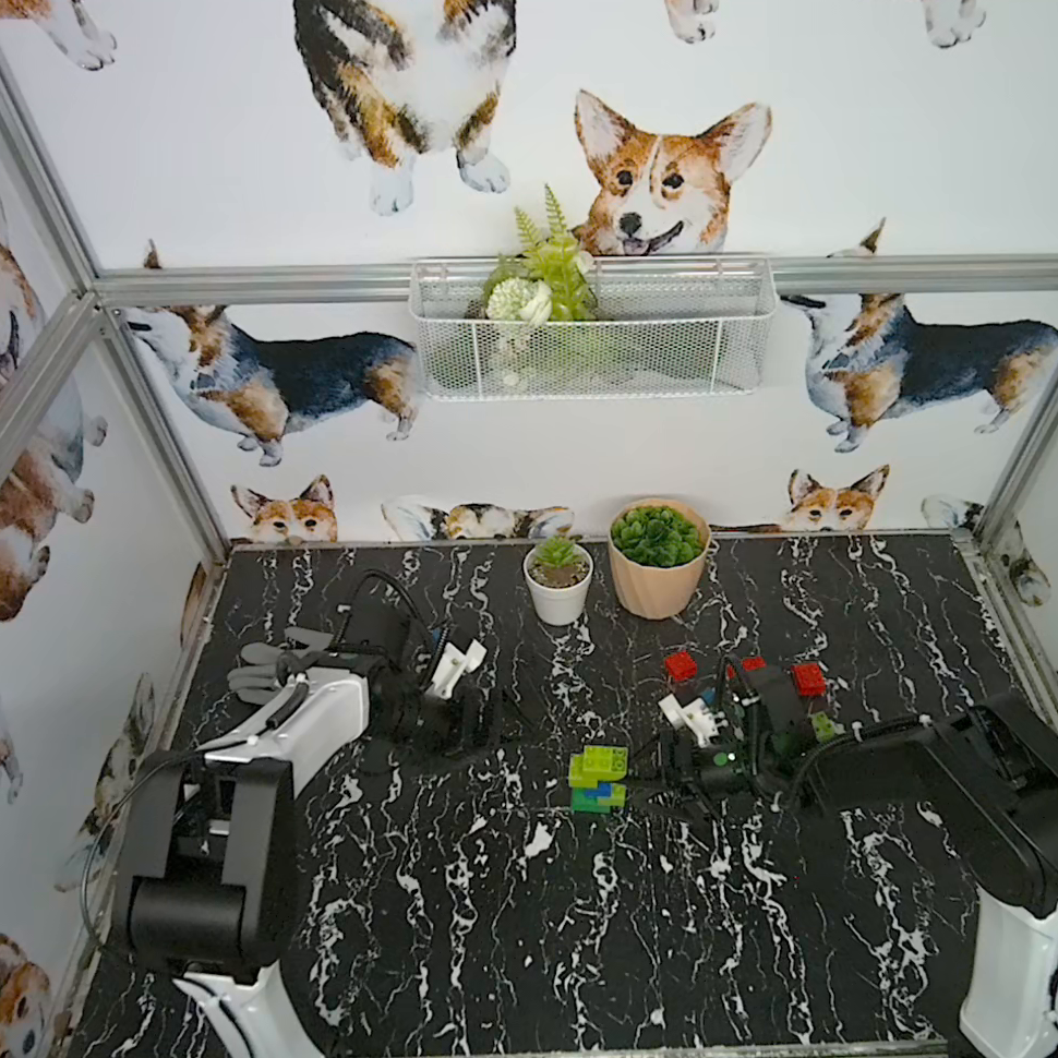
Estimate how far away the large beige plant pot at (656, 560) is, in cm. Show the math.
Edges: (606, 560), (707, 560)
True size ~ 13.1 cm
Apparent size = 707 - 606 = 101 px
Focal length ~ 810 px
Distance from the camera = focal length * true size / apparent size = 810 * 13.1 / 101 = 105.1 cm
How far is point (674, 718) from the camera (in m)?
0.95
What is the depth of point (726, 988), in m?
0.83
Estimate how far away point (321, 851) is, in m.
0.93
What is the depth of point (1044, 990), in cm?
59.9
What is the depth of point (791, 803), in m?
0.77
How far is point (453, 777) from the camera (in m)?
0.99
